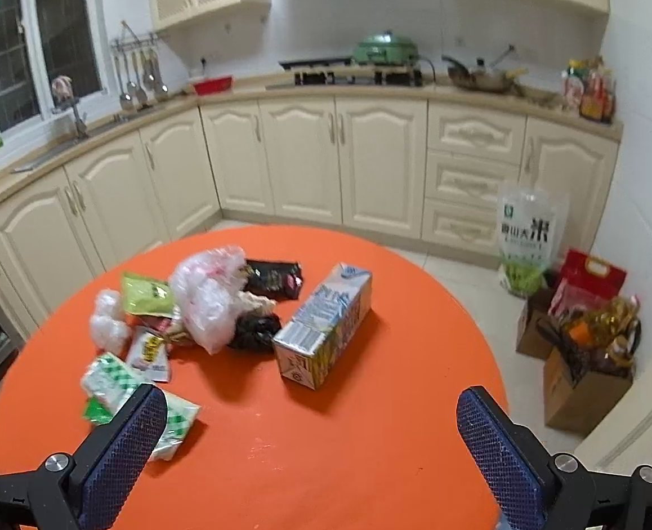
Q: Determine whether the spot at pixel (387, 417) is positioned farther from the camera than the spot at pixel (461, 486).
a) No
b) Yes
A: b)
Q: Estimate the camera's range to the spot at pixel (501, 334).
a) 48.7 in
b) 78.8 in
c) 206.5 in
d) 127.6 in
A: a)
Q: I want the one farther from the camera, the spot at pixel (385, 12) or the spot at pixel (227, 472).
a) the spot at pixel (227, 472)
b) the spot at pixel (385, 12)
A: b)
